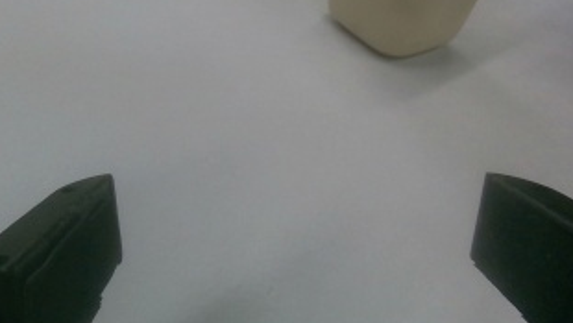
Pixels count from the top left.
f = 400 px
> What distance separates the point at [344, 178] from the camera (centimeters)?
Close to 19.6 centimeters.
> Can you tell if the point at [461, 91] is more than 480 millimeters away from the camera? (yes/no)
no
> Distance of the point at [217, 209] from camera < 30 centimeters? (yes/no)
yes
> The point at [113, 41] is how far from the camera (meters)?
The depth is 0.236 meters.
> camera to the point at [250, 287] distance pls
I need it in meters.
I'd estimate 0.148 meters.
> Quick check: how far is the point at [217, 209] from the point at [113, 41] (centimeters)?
About 13.7 centimeters, straight-line.
